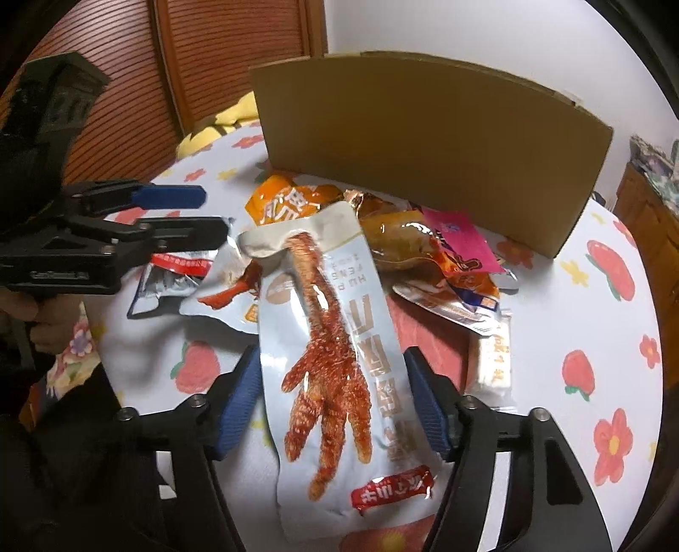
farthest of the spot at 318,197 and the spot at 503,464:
the spot at 318,197
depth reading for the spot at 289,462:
92 millimetres
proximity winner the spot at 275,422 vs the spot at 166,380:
the spot at 275,422
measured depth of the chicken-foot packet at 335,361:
107 millimetres
